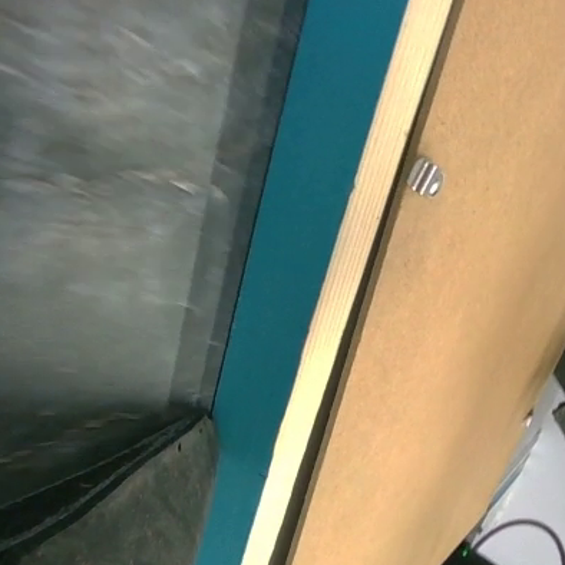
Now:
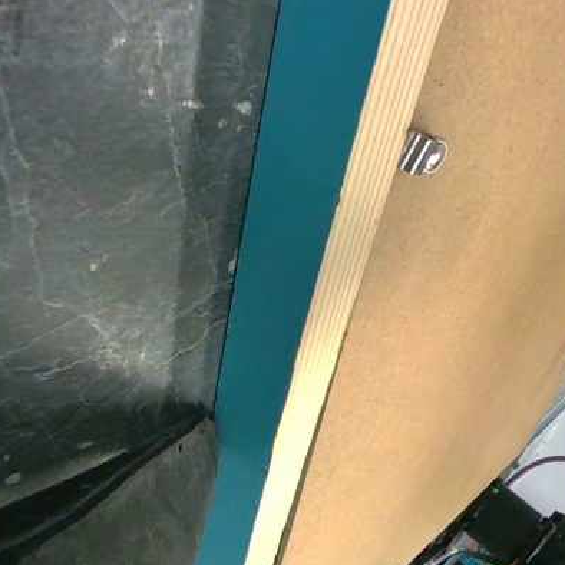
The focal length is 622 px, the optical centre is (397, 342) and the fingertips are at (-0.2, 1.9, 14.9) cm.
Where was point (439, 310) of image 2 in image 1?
[428, 334]
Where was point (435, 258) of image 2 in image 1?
[429, 281]
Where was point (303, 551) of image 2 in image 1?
out of view
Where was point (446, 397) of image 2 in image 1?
[428, 430]
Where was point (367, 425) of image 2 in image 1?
[366, 444]
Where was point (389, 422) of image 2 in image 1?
[382, 446]
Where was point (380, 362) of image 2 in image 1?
[381, 377]
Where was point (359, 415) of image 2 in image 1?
[360, 431]
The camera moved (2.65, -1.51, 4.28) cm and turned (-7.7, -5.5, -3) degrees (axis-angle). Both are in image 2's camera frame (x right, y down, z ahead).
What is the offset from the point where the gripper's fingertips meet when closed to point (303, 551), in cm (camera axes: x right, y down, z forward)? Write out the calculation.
Same point in image 1: out of view, so can't triangulate
Depth ≈ 22.3 cm
Right of the camera = (x - centre x) · depth / focal length = (303 - 397) · 22.3 / 622 = -3.4 cm
Down from the camera = (y - centre y) · depth / focal length = (551 - 342) · 22.3 / 622 = 7.5 cm
From the fingertips = (right, down, depth) - fingertips = (-3.4, 7.5, 22.3) - (-0.2, 1.9, 14.9) = (-3.2, 5.6, 7.4) cm
Would the fingertips close on that exact spot? no
